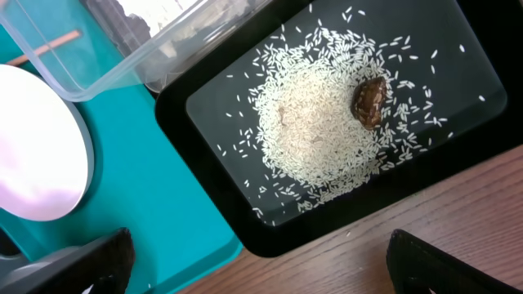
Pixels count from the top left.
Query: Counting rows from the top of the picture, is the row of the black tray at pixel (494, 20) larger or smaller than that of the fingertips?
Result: smaller
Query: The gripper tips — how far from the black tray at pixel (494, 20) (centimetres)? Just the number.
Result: 23.6
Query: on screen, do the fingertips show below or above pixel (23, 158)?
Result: below
